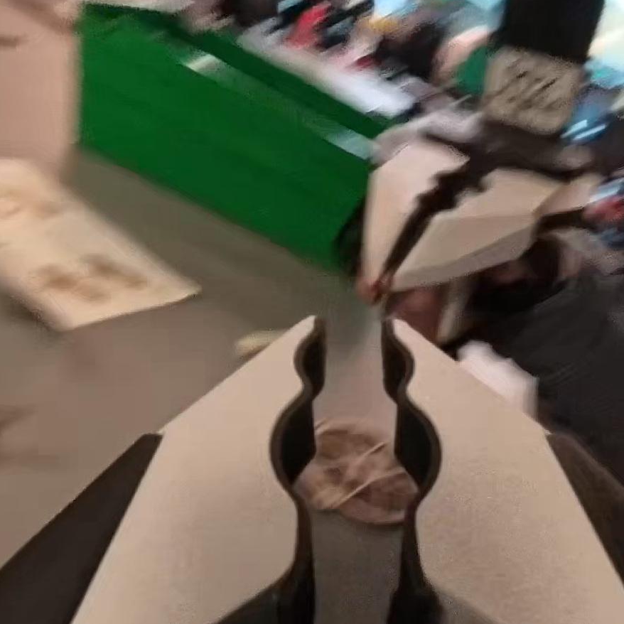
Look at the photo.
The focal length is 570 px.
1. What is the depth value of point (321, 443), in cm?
Approx. 29.0 centimetres.
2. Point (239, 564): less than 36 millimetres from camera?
No.
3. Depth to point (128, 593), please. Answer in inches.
Approx. 2.7 inches.
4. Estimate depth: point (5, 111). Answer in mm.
Approx. 486 millimetres.
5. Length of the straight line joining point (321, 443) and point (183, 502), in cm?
Approx. 21.4 centimetres.
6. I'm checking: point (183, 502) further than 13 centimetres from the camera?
No.
